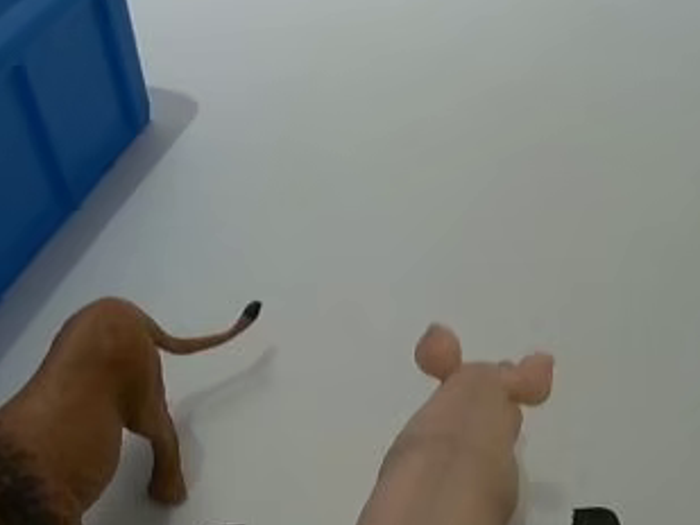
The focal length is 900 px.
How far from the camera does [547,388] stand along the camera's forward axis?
0.761ft

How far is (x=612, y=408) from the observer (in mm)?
233

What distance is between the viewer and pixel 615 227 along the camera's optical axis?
0.287 m

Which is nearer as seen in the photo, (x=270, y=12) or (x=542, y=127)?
(x=542, y=127)

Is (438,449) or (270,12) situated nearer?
(438,449)

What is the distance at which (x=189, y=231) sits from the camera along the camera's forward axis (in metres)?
0.297

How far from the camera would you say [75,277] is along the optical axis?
284 mm

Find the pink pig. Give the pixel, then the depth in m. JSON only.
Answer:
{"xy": [447, 480], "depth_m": 0.172}

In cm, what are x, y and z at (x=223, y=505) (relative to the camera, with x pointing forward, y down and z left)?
(21.9, 6.0, 3.1)

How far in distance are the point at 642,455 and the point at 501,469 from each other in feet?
0.189

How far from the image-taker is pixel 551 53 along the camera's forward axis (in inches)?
14.48

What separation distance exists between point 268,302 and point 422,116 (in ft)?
0.358

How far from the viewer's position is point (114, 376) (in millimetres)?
196

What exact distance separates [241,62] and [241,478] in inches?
8.10

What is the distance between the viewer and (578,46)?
371 millimetres

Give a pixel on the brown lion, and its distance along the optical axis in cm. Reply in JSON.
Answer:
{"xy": [7, 480], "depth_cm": 15.6}

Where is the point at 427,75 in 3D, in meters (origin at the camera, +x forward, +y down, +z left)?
(0.361, -0.074, -0.031)

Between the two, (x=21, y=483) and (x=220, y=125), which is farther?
(x=220, y=125)

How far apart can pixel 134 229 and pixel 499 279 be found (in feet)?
0.398
